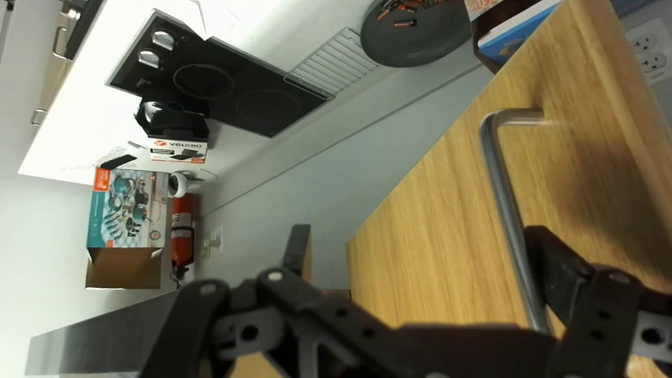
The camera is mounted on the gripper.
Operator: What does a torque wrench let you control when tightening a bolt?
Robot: It lets you control how much twisting force is applied to the bolt.
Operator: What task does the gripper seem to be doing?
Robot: It seems to be opening or closing a wooden cabinet door by its metal handle.
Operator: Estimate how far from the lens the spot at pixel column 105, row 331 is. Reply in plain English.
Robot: That's 53.0 cm.
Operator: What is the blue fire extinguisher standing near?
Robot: The fire extinguisher is red, not blue, and it is next to a box with cookware pictured on it.
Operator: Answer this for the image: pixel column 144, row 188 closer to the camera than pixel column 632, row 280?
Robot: No.
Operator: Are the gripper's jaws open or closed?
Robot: Wide open
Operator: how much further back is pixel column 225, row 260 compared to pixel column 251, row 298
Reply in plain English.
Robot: My estimate is 134.6 cm.
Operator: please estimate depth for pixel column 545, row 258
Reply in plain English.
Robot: Around 13.8 cm.
